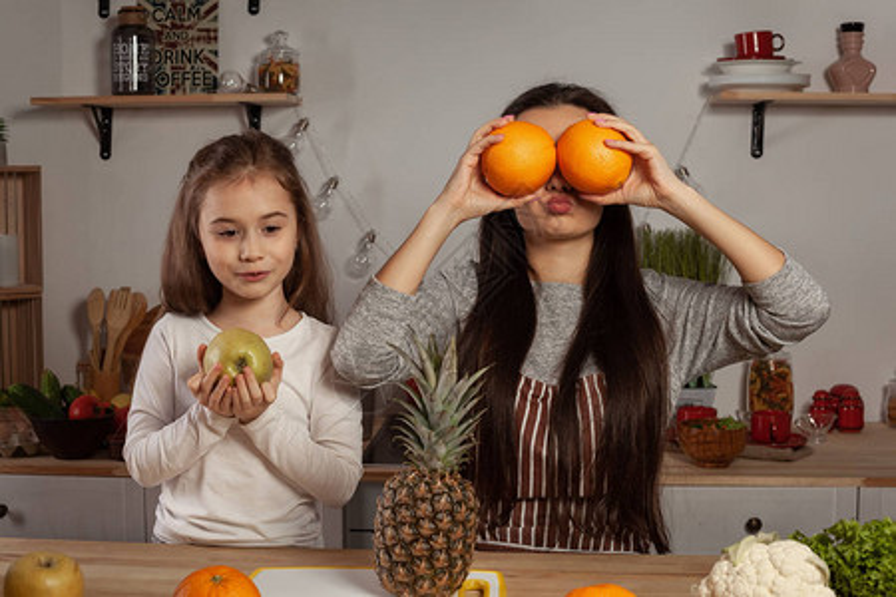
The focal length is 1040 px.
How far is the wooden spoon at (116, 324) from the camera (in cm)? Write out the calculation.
Edges: (117, 288), (110, 371)
Real size across the view: about 21.6 cm
Size in pixels = sqrt((117 - 110)^2 + (371 - 288)^2) = 83 px
Distance from the camera = focal length * real size / size in pixels = 1040 * 21.6 / 83 = 270.7 cm
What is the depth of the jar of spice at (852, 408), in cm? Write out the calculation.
Edges: (850, 385), (850, 432)
Real size across the view: about 11.6 cm
Size in pixels = 432 - 385 = 47 px
Distance from the camera = focal length * real size / size in pixels = 1040 * 11.6 / 47 = 256.7 cm
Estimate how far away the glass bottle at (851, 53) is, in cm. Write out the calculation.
Edges: (850, 21), (850, 93)
Real size across the view: about 17.7 cm
Size in pixels = 93 - 21 = 72 px
Distance from the camera = focal length * real size / size in pixels = 1040 * 17.7 / 72 = 255.7 cm
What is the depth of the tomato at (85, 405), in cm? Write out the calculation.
Edges: (68, 407), (98, 407)
Real size across the view: about 6.4 cm
Size in pixels = 98 - 68 = 30 px
Distance from the camera = focal length * real size / size in pixels = 1040 * 6.4 / 30 = 221.9 cm
